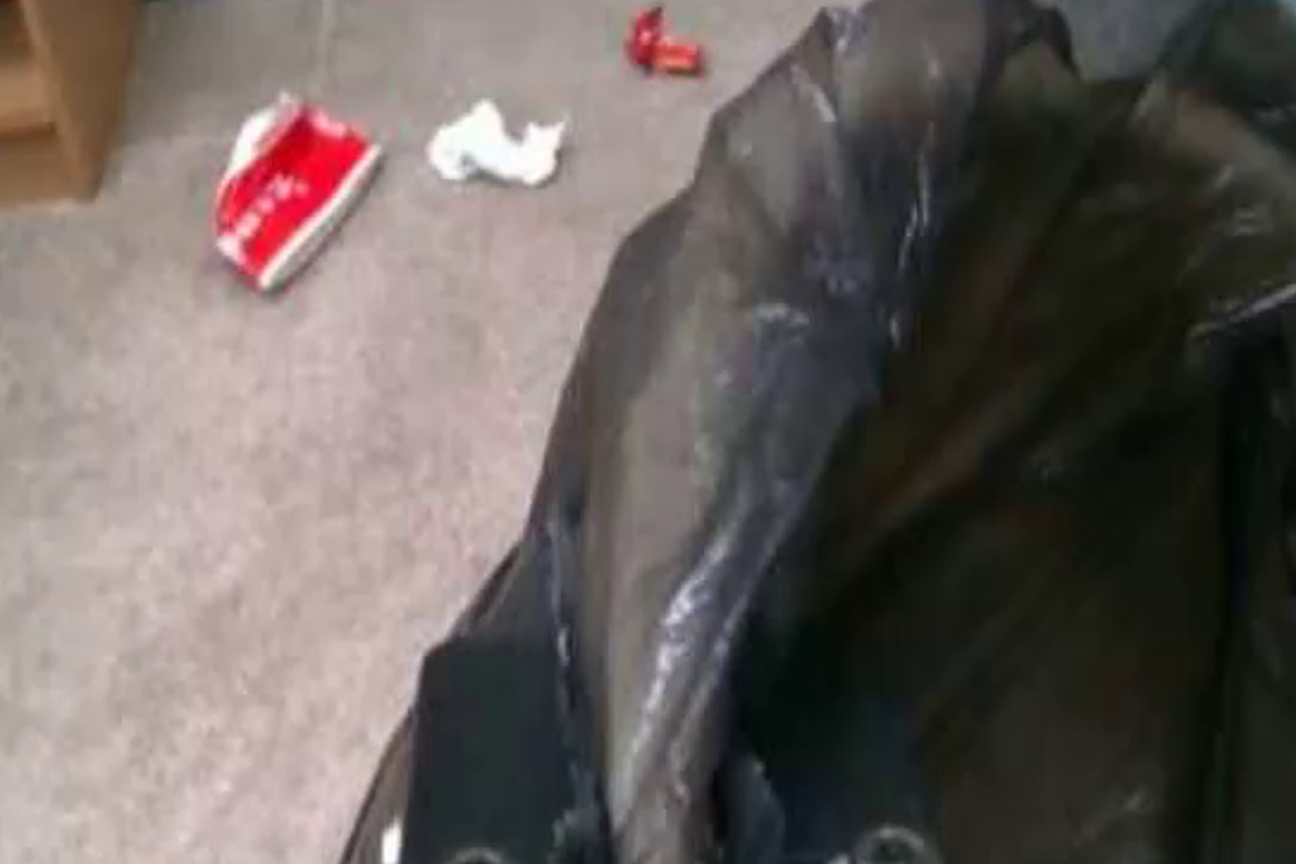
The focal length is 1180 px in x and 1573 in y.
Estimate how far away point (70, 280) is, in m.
0.951
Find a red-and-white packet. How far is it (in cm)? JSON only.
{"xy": [304, 163], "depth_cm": 95.7}
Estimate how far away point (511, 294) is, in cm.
88.5
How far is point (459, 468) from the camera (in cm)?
77.7
